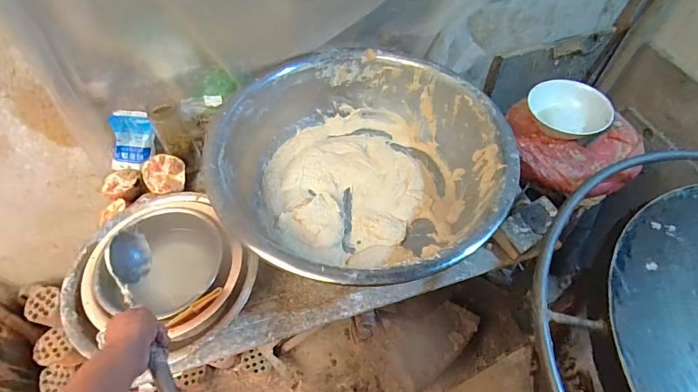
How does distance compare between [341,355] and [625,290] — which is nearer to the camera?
[625,290]

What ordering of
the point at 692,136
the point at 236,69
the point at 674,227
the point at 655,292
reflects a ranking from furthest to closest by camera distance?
the point at 692,136 → the point at 236,69 → the point at 674,227 → the point at 655,292

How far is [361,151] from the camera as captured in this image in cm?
98.6

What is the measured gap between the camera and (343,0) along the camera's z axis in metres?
0.927

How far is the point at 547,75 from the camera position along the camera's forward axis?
46.79 inches

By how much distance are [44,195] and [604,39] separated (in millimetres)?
1666

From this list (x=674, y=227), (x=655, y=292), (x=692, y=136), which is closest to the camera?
(x=655, y=292)

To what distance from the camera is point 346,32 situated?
96.8cm

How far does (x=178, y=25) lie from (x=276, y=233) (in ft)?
1.575

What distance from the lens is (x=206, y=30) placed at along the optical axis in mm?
845

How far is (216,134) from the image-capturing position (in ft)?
2.625

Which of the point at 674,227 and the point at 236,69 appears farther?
the point at 236,69

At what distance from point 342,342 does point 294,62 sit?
933 millimetres

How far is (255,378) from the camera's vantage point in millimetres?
1292

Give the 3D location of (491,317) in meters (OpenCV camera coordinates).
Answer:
(0.499, 0.426, 1.365)

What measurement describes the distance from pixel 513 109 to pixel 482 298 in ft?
2.279

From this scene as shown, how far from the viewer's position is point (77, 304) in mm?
666

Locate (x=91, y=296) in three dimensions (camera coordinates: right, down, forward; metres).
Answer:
(-0.447, 0.175, 0.677)

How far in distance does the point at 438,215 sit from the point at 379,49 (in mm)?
425

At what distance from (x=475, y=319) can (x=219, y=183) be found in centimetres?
90.0

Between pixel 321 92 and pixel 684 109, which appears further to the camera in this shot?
pixel 684 109

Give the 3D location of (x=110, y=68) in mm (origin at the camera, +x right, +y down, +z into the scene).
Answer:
(-506, -271, 830)

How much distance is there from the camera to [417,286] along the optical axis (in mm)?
770
